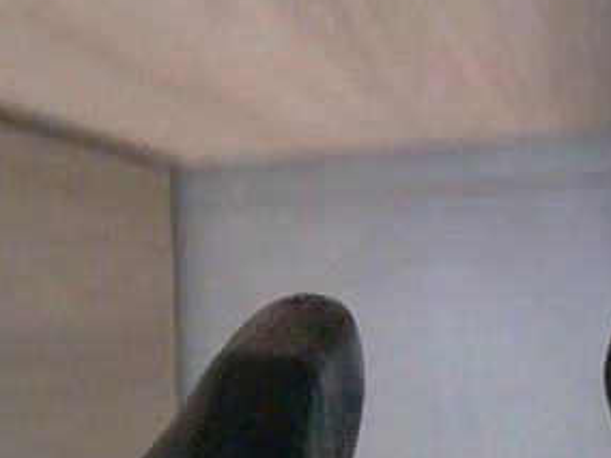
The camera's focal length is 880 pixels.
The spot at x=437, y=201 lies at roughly 703 millimetres from the camera.
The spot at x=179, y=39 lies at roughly 402 millimetres from the camera.
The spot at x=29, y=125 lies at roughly 568 millimetres from the camera.
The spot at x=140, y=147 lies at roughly 653 millimetres from the camera.
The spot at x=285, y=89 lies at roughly 498 millimetres from the camera.
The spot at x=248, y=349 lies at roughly 79 millimetres from the camera.
